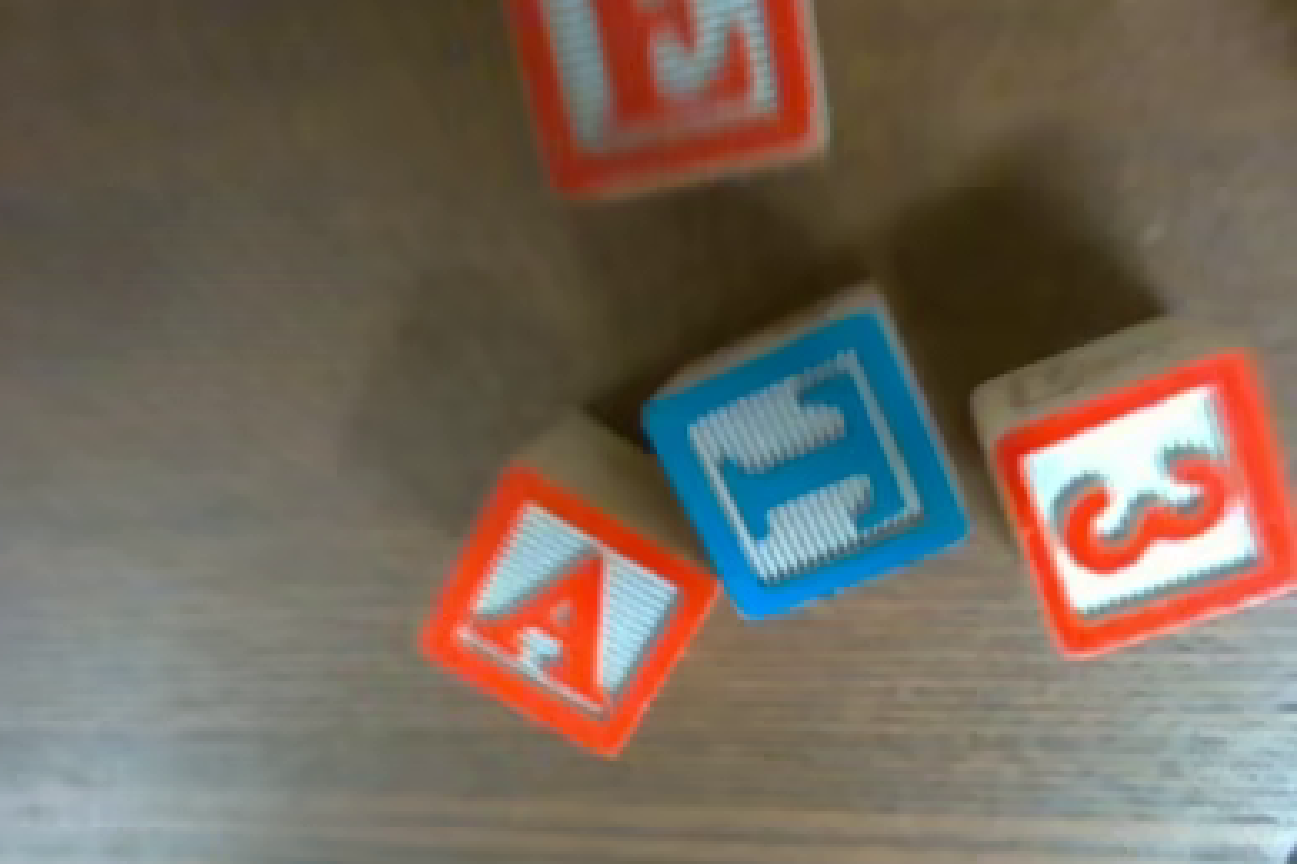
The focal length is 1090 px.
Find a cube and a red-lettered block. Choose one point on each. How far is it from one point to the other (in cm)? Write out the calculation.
Cube: pixel (788, 425), depth ≈ 12.8 cm
Red-lettered block: pixel (581, 592), depth ≈ 13.7 cm
Gap in the image plane ≈ 3.3 cm
Depth gap = 13.7 − 12.8 = 0.9 cm
Distance = √(gap in the image plane² + depth gap²) = √(3.3² + 0.9²) = 3.4 cm
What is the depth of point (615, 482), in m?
0.144
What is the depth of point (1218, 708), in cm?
16.8
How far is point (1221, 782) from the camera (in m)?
0.172
